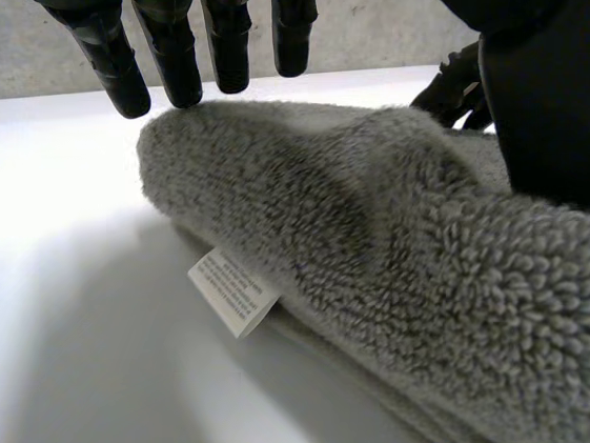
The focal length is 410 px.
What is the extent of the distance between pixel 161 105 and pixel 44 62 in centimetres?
17.3

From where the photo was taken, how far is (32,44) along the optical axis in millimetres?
529

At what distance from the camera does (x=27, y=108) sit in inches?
19.02

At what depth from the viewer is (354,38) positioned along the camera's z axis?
30.23 inches

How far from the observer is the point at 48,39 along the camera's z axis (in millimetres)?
536

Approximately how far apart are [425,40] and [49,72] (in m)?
0.694

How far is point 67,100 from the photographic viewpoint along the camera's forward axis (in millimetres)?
526

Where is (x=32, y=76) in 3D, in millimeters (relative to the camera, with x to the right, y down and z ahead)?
(-339, -188, 542)

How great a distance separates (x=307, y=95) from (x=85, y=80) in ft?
1.008

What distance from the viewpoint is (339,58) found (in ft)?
2.517

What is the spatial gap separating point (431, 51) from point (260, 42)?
0.409m

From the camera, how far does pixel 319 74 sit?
0.741 meters

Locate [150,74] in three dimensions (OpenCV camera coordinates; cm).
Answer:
(-21.1, -21.6, 61.1)

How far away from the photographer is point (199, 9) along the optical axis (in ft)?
1.996

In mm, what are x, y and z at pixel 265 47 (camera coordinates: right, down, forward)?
(-48, -288, 686)

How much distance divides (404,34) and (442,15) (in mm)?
108

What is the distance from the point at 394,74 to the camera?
0.781 m
